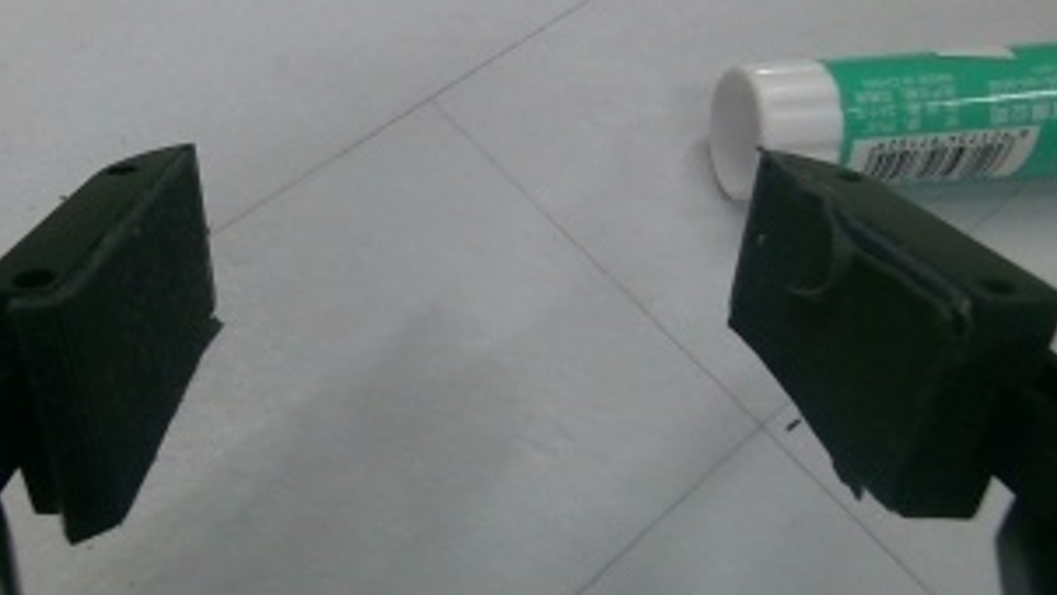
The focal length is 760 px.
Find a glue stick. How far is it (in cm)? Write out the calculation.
Position in the image: (1027, 110)
Edge pixels: (934, 54), (943, 180)
Apparent size = √((943 − 934)² + (180 − 54)²) = 126 px
True size ≈ 2.3 cm
Depth = focal length × true size / apparent size = 760 × 2.3 / 126 = 13.9 cm
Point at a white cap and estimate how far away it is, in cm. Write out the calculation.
Position in the image: (775, 99)
Edge pixels: (713, 134), (842, 123)
Apparent size = √((842 − 713)² + (134 − 123)²) = 129 px
True size ≈ 2.3 cm
Depth = focal length × true size / apparent size = 760 × 2.3 / 129 = 13.6 cm
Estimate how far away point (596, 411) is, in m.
0.134
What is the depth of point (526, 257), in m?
0.149
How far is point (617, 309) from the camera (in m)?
0.143
